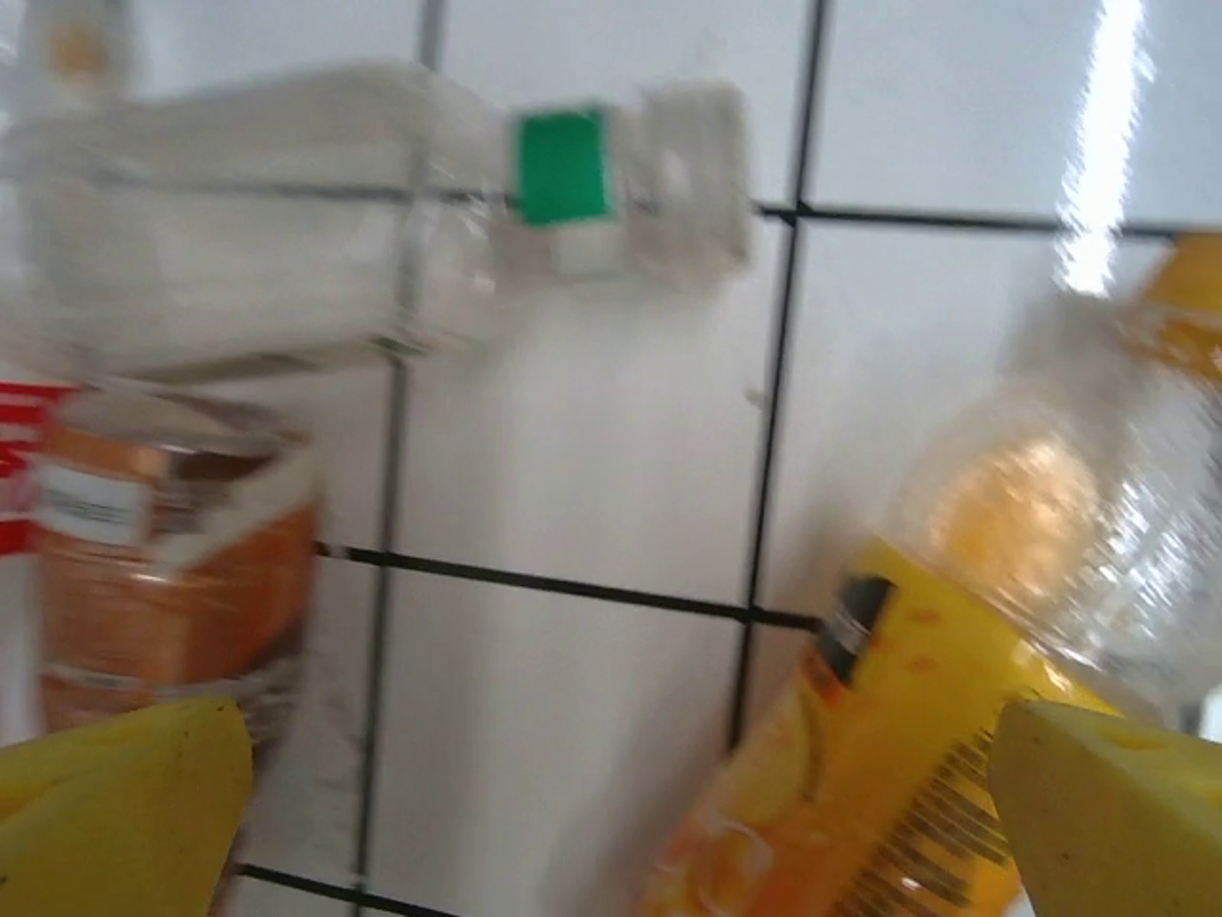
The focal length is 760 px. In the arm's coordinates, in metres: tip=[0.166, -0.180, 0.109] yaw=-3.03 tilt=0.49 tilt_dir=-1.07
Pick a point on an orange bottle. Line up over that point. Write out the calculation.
Orange bottle: pixel (898, 765)
Where the gripper would land: (694, 593)
Offset right in the picture ≈ 0.041 m
Offset up in the picture ≈ -0.019 m
Picture right, in the arm's axes = (cos(yaw), sin(yaw)) = (cos(-3.03), sin(-3.03)) = (-0.994, -0.111)
Picture up, in the arm's axes = (-sin(yaw), cos(yaw)) = (0.111, -0.994)
Move = offset right × picture right + offset up × picture up = 0.041 × (-0.994, -0.111) + (-0.019) × (0.111, -0.994) = (-0.043, 0.014) m
Goal = tip + move = (0.166, -0.180) + (-0.043, 0.014) = (0.123, -0.166) m
Length of the move = √((-0.043)² + 0.014²) = 0.045 m
Lined up already (within 0.02 m)? 0.045 ≥ 0.02, so no
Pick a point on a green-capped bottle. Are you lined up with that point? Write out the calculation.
Green-capped bottle: pixel (564, 169)
Where the gripper would land: (694, 593)
Offset right in the picture ≈ -0.021 m
Offset up in the picture ≈ 0.091 m
Picture right, in the arm's axes = (cos(yaw), sin(yaw)) = (cos(-3.03), sin(-3.03)) = (-0.994, -0.111)
Picture up, in the arm's axes = (-sin(yaw), cos(yaw)) = (0.111, -0.994)
Move = offset right × picture right + offset up × picture up = -0.021 × (-0.994, -0.111) + 0.091 × (0.111, -0.994) = (0.031, -0.088) m
Goal = tip + move = (0.166, -0.180) + (0.031, -0.088) = (0.197, -0.268) m
Length of the move = √(0.031² + (-0.088)²) = 0.093 m
Lined up (within 0.02 m)? 0.093 ≥ 0.02, so no
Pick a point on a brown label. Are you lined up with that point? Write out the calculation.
Brown label: pixel (172, 574)
Where the gripper would land: (694, 593)
Offset right in the picture ≈ -0.105 m
Offset up in the picture ≈ 0.010 m
Picture right, in the arm's axes = (cos(yaw), sin(yaw)) = (cos(-3.03), sin(-3.03)) = (-0.994, -0.111)
Picture up, in the arm's axes = (-sin(yaw), cos(yaw)) = (0.111, -0.994)
Move = offset right × picture right + offset up × picture up = -0.105 × (-0.994, -0.111) + 0.010 × (0.111, -0.994) = (0.105, 0.002) m
Goal = tip + move = (0.166, -0.180) + (0.105, 0.002) = (0.271, -0.178) m
Length of the move = √(0.105² + 0.002²) = 0.105 m
Lined up (within 0.02 m)? 0.105 ≥ 0.02, so no
